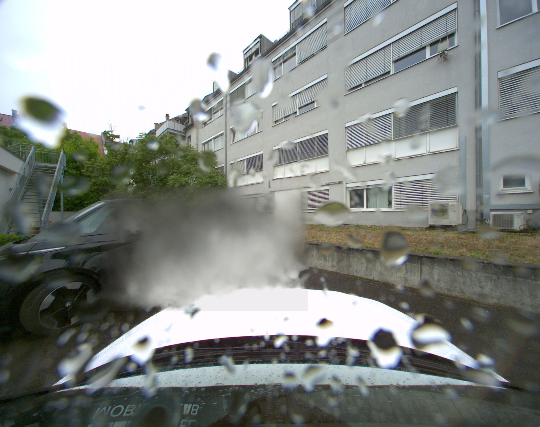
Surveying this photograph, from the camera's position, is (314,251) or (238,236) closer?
(238,236)

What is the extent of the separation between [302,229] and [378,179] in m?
4.25

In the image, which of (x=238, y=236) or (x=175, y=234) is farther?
(x=238, y=236)

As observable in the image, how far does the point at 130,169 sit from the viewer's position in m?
15.0

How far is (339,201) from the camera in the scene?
35.0 feet

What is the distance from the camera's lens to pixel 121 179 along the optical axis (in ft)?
45.2

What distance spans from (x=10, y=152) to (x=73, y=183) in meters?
6.67

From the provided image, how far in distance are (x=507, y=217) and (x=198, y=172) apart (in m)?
16.6

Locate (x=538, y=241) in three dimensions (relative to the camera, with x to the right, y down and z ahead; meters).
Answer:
(5.99, 0.66, 4.57)

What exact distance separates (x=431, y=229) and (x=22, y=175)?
1887cm

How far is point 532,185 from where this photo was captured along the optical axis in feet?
20.7

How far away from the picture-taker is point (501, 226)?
6.46m

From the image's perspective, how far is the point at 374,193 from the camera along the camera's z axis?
32.3 feet

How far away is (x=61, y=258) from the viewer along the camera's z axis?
274 cm

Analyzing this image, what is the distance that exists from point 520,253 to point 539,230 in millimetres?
4186

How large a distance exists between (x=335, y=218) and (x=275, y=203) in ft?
16.2

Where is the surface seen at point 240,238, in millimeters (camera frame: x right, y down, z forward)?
(-804, 626, 4906)

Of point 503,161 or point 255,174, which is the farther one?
point 255,174

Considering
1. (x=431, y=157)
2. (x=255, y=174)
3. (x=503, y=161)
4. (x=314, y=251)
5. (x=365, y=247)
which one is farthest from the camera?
(x=255, y=174)

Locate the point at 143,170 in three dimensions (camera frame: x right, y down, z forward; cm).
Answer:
(-903, -287, 1401)

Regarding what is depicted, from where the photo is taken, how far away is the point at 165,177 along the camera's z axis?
14233mm

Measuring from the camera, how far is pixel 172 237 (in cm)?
378

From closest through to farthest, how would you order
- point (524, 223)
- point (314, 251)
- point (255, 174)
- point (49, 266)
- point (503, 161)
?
point (49, 266)
point (314, 251)
point (524, 223)
point (503, 161)
point (255, 174)
